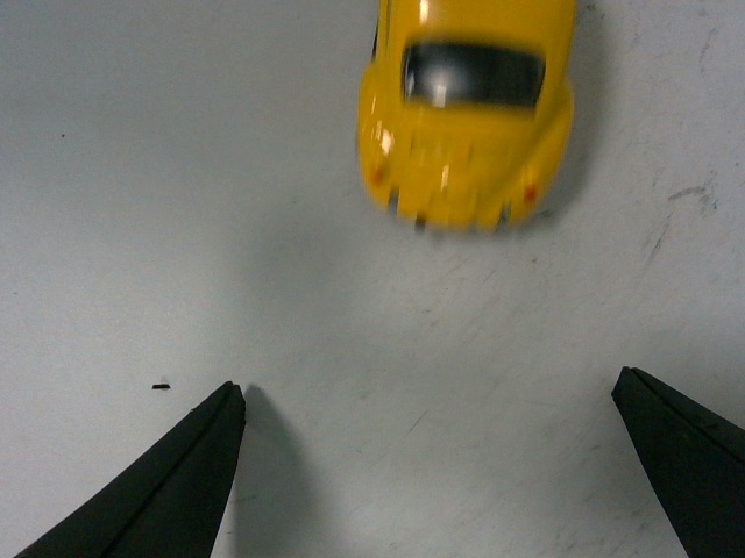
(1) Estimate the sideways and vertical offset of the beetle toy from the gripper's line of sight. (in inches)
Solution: Right by 0.4 inches; up by 2.1 inches
